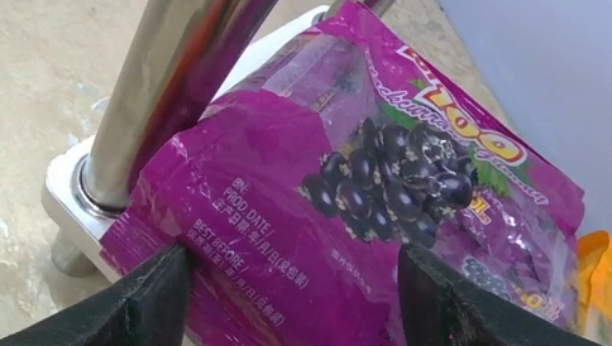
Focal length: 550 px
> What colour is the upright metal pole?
Shiny silver
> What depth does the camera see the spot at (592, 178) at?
472 millimetres
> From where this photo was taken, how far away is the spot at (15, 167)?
248 millimetres
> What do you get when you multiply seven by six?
Seven multiplied by six is forty-two.
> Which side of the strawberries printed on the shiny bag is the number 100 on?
The fruit pictured near the number 100 is dark and grape-like, not strawberries.
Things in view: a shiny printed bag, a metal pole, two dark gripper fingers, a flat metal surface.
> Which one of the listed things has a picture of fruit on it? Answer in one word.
Bag
